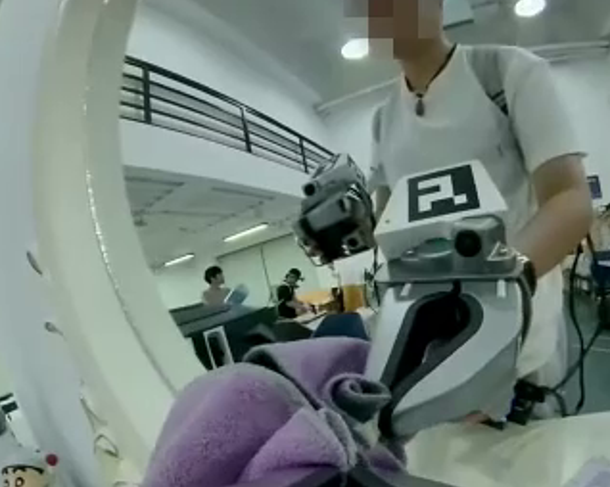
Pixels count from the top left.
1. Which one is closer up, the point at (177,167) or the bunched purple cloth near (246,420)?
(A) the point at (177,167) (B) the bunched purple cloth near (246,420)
B
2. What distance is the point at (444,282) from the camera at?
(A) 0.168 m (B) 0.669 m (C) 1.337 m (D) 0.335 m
A
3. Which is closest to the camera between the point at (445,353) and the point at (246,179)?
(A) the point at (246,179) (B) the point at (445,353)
B
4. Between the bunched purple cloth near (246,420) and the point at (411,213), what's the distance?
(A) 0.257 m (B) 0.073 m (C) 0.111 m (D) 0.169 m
D
